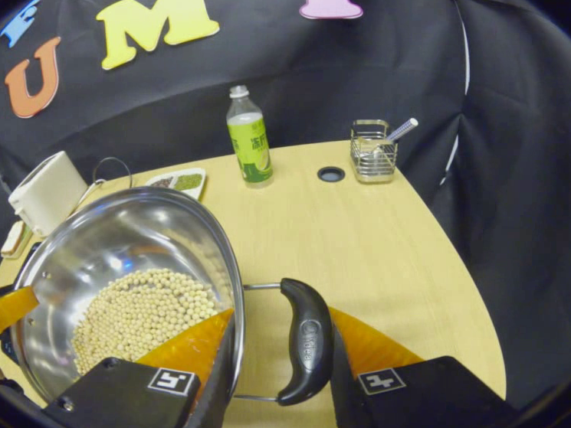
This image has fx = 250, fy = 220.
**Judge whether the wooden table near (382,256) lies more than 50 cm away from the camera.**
no

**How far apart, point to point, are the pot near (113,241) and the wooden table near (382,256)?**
My estimate is 33.0 cm.

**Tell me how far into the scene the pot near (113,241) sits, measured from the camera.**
21.8 cm.

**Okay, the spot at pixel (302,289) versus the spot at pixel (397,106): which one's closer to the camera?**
The spot at pixel (302,289), I think.

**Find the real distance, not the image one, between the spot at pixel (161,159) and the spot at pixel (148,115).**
17.0 cm

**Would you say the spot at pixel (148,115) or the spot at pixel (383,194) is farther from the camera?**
It would be the spot at pixel (148,115).

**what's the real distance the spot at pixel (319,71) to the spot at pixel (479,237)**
The distance is about 76.6 cm.

